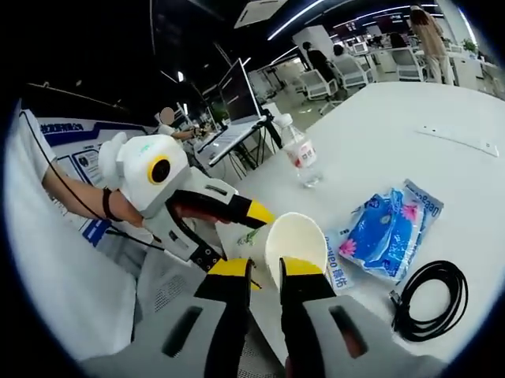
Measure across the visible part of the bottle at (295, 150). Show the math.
Physical span ≈ 5.6 cm
Endpoints: (287, 155), (311, 143)
Apparent span = √((311 − 287)² + (155 − 143)²) = 27 px
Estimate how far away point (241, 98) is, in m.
0.60
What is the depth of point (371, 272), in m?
0.14
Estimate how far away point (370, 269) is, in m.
0.14
